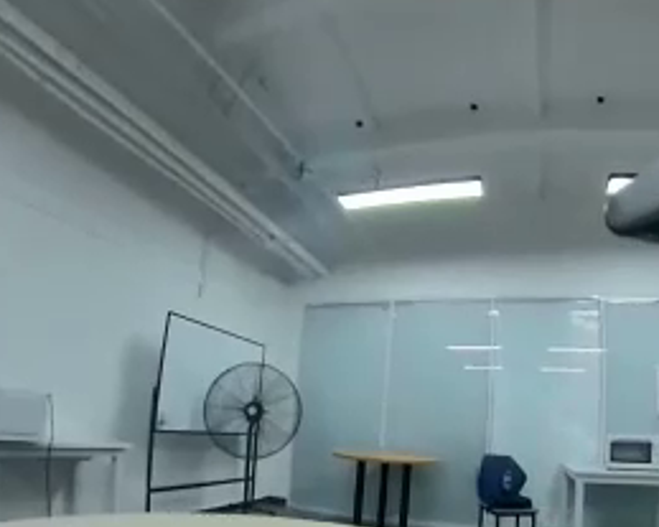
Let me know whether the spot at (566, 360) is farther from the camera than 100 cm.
Yes
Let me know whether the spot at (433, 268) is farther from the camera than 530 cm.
No
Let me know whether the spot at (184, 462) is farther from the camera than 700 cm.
No
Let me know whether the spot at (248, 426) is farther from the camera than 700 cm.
No
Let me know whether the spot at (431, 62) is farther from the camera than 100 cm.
Yes
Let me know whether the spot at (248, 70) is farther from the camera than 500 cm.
No
